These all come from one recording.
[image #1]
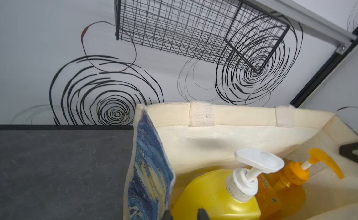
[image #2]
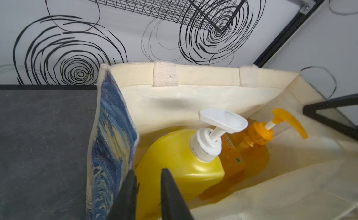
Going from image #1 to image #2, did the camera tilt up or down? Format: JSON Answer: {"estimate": "down"}
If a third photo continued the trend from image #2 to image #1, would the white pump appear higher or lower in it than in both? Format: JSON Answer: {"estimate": "lower"}
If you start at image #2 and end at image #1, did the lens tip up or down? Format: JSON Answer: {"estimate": "up"}
